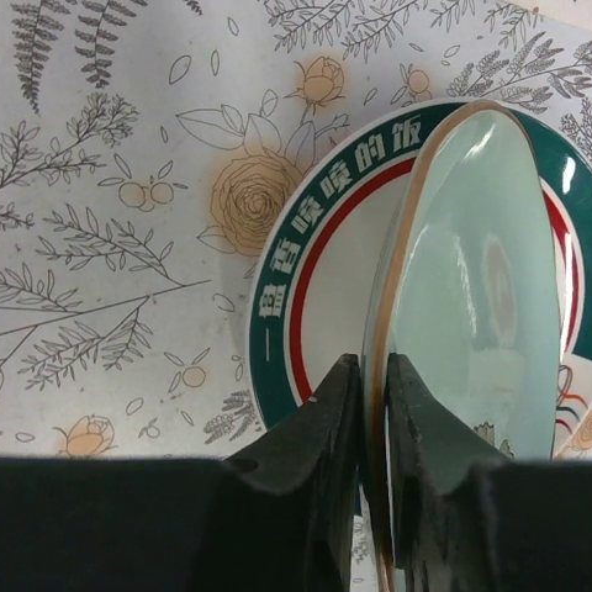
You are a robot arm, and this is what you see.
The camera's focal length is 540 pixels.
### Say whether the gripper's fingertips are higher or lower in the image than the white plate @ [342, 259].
Lower

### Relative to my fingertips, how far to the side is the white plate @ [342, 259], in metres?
Left 0.013m

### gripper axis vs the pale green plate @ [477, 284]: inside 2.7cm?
No

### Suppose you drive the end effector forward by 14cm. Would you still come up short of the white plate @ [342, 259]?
No

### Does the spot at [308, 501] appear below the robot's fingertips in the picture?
Yes

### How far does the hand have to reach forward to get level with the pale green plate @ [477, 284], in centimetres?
4.5cm

